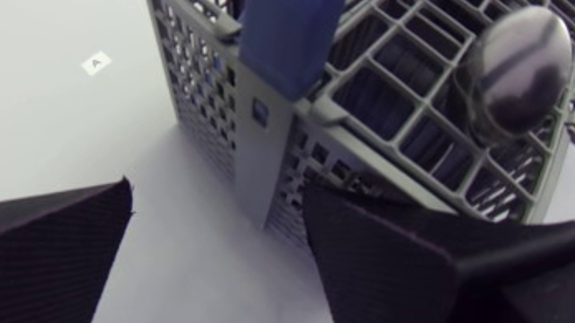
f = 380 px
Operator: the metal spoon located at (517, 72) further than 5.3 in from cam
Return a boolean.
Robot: false
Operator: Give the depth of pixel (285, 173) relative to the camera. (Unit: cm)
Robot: 12.0 cm
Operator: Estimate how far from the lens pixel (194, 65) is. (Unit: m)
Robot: 0.121 m
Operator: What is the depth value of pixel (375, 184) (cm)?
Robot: 8.7 cm
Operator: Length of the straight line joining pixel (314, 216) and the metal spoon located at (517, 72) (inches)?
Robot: 2.6 in
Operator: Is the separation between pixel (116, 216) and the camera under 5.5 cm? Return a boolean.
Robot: false
